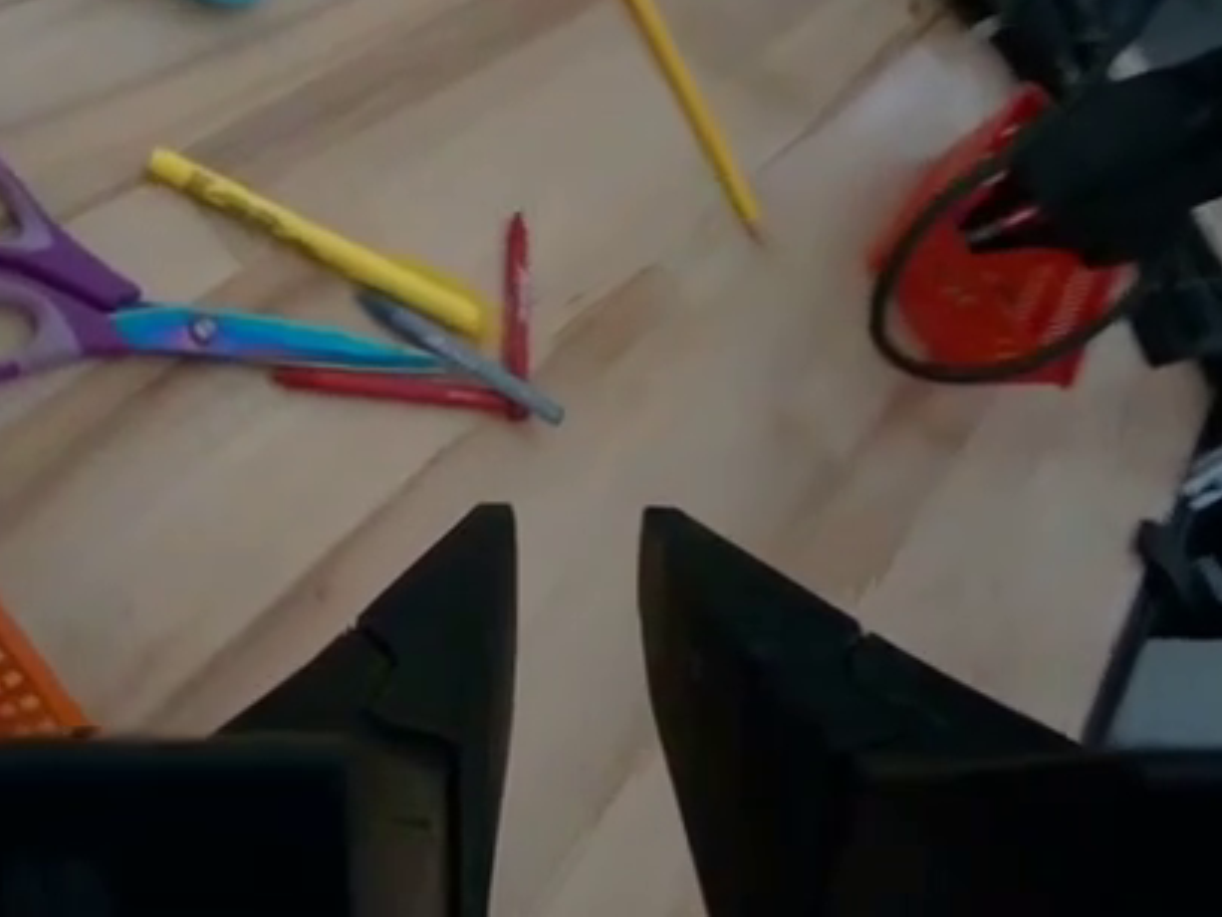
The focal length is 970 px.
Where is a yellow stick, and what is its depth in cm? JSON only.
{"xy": [345, 255], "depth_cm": 34.5}
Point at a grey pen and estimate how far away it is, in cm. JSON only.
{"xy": [395, 318], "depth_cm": 35.3}
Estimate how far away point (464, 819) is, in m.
0.07
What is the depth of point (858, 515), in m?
0.46
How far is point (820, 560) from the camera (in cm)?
43.9
